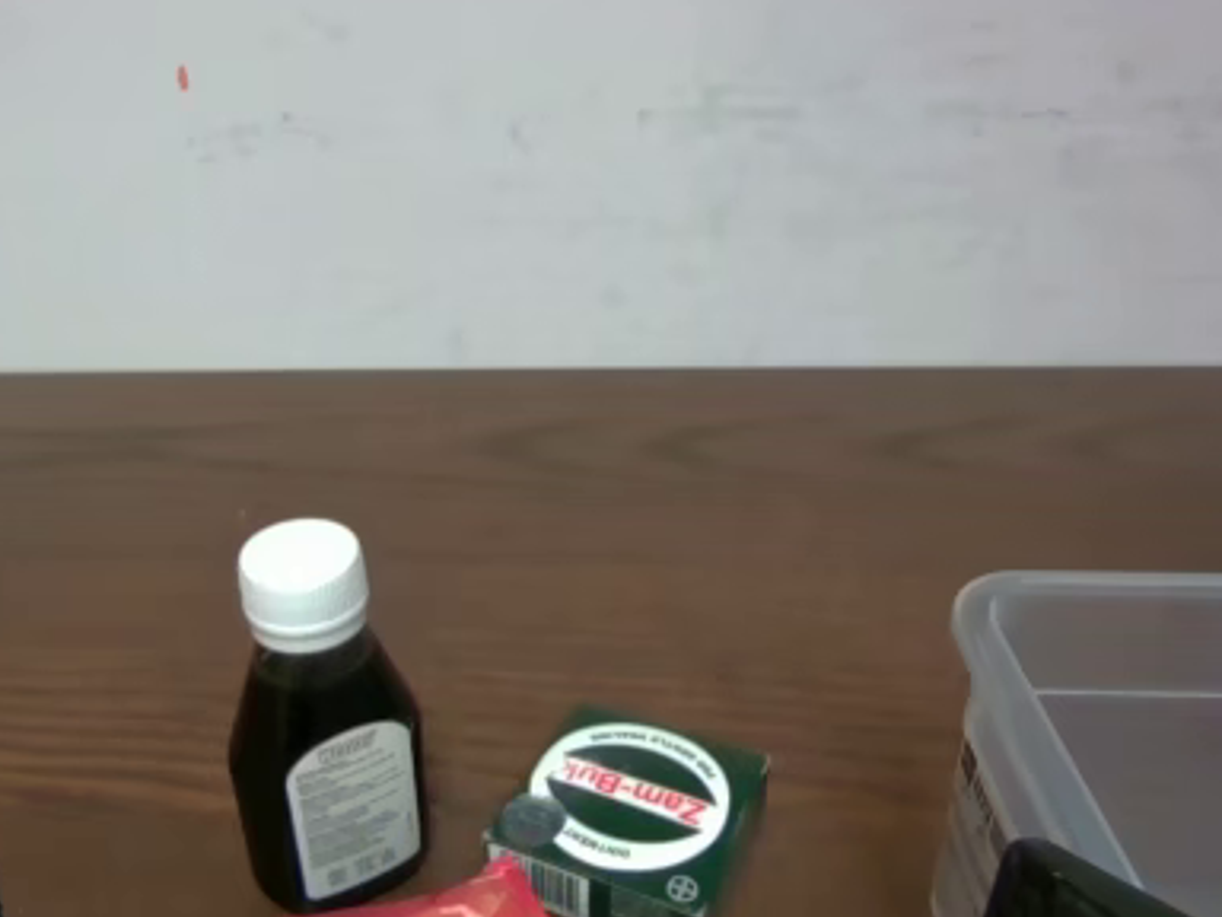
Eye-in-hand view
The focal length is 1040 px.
- Claim one: the green Zam-Buk box at (628, 823) is bigger than the white cap at (303, 577). Claim two: the white cap at (303, 577) is bigger than the green Zam-Buk box at (628, 823). Which claim is true, claim one or claim two?
= claim one
- In a smallest-to-largest lineup, would putting the white cap at (303, 577) after the green Zam-Buk box at (628, 823) be a mistake?
= yes
- If an object sitting exactly at the photo's centre swapped places with the bottle at (323, 743), which way would that object move, left or right?
= left
